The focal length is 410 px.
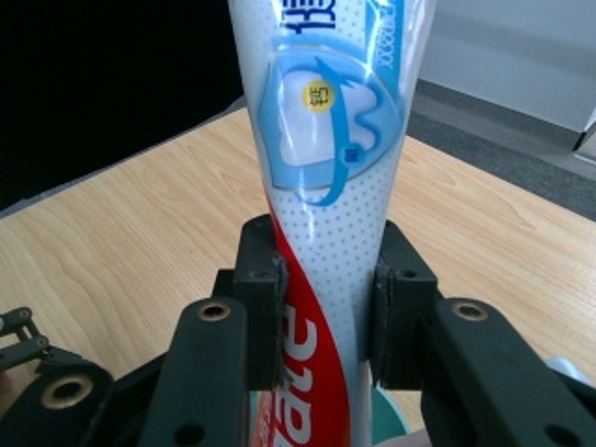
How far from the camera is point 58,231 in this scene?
0.39 m

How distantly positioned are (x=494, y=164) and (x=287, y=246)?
1.58m

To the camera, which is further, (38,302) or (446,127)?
(446,127)

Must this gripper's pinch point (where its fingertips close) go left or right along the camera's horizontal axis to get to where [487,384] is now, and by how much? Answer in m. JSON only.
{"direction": "right", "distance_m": 0.021}

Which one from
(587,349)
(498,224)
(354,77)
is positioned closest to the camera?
(354,77)

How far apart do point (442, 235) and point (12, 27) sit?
665 millimetres

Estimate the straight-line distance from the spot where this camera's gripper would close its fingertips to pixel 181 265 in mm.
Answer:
269

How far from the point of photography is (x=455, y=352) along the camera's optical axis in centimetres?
6.3

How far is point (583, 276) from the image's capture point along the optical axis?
33.7cm

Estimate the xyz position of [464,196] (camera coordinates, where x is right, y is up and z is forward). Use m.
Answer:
(0.166, 0.027, 0.411)

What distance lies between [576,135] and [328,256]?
65.81 inches

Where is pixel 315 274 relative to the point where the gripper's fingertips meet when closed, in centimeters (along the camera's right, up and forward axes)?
(-0.1, -0.4, -3.4)

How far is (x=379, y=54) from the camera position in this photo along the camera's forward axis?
7.0 cm

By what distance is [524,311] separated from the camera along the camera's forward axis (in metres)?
0.32

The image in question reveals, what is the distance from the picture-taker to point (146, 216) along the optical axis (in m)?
0.40

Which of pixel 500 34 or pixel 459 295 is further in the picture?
pixel 500 34

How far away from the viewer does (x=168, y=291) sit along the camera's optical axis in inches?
13.25

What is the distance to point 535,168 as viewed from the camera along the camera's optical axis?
1453mm

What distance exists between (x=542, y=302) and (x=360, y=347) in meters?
0.30

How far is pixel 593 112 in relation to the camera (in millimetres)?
1362

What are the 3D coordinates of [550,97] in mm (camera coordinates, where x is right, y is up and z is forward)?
(866, 432, 1418)

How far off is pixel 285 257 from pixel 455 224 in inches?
13.26

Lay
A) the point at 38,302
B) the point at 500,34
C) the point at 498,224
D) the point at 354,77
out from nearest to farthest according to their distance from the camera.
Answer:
1. the point at 354,77
2. the point at 38,302
3. the point at 498,224
4. the point at 500,34

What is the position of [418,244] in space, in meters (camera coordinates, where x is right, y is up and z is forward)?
(0.107, -0.019, 0.367)

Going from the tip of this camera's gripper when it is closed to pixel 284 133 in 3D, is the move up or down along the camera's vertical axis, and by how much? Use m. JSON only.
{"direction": "up", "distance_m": 0.023}

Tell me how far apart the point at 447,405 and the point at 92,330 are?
12.32 inches

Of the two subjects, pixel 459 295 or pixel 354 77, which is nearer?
pixel 354 77
